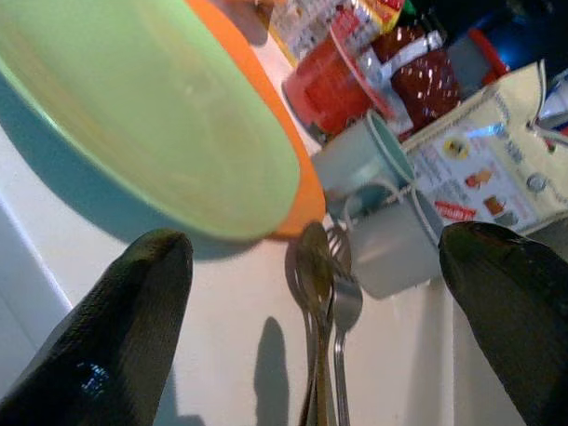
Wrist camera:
Question: How much distance lies between the surface at (305,308) and the surface at (477,191), point to point, in centimeters?
Answer: 24.9

Question: How much distance lies between the surface at (186,238) and the surface at (455,398), point to point, in centimeters?
Answer: 27.7

Question: How much distance lies between the surface at (375,111) and the surface at (524,180), point to point, in centimeters?
Answer: 16.4

Question: Tell me whether the surface at (455,419) is closer to the camera than the surface at (524,180).
Answer: Yep.

Question: In terms of depth, which comes first from the camera: the surface at (305,308) or the surface at (477,191)?
Answer: surface at (305,308)

